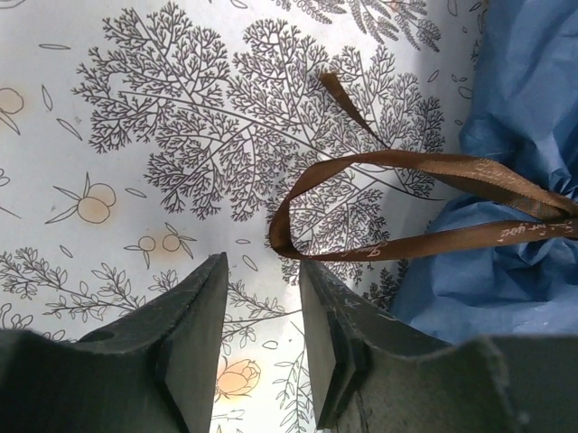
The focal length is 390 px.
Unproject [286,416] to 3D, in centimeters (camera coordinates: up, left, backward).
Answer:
(-9.2, 0.1, -17.7)

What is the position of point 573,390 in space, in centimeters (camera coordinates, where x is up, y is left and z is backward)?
(-1.4, -2.2, -3.1)

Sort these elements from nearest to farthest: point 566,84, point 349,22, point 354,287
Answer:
1. point 566,84
2. point 349,22
3. point 354,287

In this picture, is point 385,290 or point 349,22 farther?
point 385,290

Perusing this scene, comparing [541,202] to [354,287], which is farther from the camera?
[354,287]

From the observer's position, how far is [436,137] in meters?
0.183

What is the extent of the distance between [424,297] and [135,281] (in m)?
0.110

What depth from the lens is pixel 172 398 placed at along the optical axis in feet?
0.223

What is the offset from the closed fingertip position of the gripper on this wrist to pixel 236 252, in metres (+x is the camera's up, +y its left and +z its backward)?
(0.006, 0.012, -0.008)

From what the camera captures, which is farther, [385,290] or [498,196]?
[385,290]

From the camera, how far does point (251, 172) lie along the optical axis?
0.506ft

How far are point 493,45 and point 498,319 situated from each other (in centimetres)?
9.8

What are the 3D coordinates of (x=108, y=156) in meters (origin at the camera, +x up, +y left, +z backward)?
(0.021, 0.064, -0.135)

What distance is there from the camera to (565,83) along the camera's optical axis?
0.135 m

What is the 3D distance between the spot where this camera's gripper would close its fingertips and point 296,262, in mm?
22

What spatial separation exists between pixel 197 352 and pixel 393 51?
0.476 feet

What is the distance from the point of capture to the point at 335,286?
0.362 feet

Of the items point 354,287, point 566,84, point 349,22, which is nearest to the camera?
point 566,84

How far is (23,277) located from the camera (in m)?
0.131

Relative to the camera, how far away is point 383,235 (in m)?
0.181

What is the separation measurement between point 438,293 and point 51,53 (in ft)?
0.521

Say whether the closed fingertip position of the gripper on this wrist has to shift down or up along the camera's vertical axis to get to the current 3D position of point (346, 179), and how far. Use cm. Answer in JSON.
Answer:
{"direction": "up", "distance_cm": 3.6}

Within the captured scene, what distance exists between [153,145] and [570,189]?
0.520ft

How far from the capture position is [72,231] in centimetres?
13.4

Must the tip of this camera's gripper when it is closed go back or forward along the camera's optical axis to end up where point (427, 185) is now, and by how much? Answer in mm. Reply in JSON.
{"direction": "forward", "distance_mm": 36}

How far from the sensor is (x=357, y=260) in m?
0.149

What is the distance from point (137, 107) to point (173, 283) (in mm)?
67
